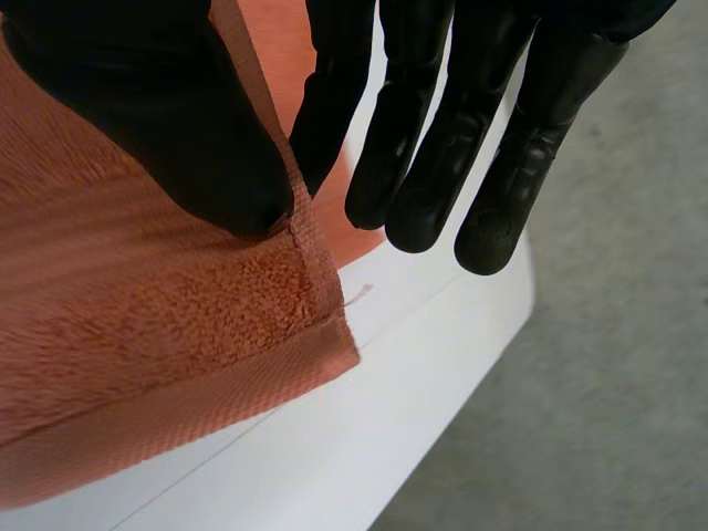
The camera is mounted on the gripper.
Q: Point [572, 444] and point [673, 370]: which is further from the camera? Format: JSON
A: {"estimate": "point [572, 444]"}
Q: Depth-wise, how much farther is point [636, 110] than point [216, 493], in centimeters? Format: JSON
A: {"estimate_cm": 30.0}
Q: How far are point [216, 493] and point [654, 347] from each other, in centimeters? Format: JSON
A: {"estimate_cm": 60.7}
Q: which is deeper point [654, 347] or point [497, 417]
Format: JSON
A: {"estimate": "point [497, 417]"}
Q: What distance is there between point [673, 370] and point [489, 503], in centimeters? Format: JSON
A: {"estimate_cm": 45.1}
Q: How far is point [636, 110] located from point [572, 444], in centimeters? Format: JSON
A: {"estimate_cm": 51.4}
